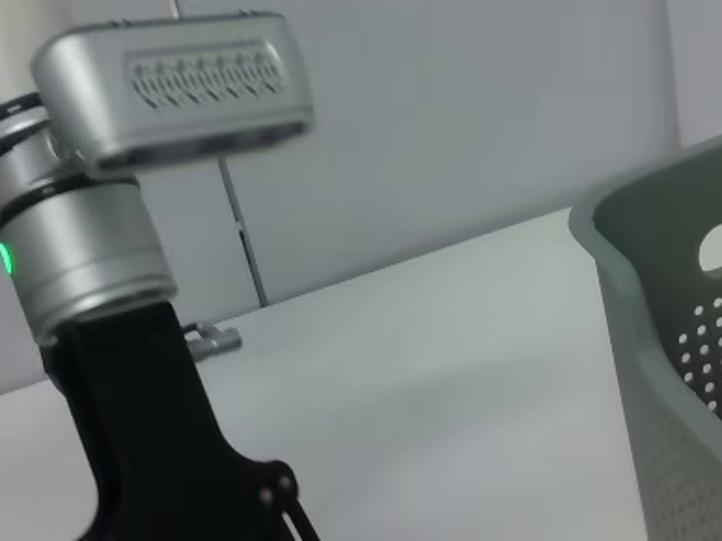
<question>The spot at pixel (689, 478) from the spot at pixel (252, 180), distance? Use mm. Roughly is fine.</question>
<answer>459 mm</answer>
<question>The spot at pixel (439, 88) is less than 400 mm from camera, true?</question>
<answer>no</answer>
<question>How far does the camera sit from the spot at pixel (648, 250)? Use mm. Roughly is fine.</question>
<answer>495 mm</answer>
<question>Give the depth of the spot at pixel (437, 60) relative to the camera. Use mm. Roughly is fine.</question>
<answer>820 mm</answer>
<question>what is distance of the spot at pixel (120, 472) to the camera
Use mm. Roughly is fine.</question>
<answer>389 mm</answer>
